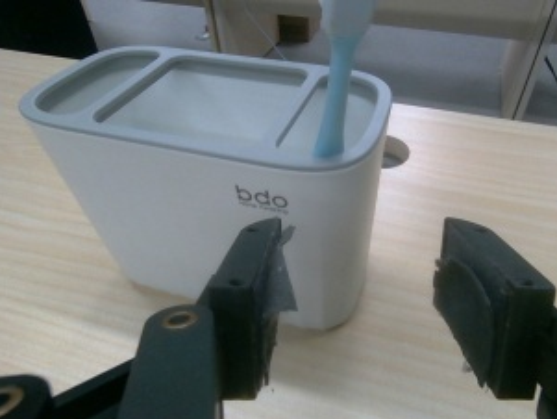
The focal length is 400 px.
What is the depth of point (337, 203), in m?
0.150
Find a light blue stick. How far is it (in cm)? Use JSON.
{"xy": [330, 145], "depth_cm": 13.7}
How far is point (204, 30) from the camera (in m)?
2.264
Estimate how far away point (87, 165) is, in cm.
16.7
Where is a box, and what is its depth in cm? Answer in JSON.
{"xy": [211, 173], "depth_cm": 14.8}
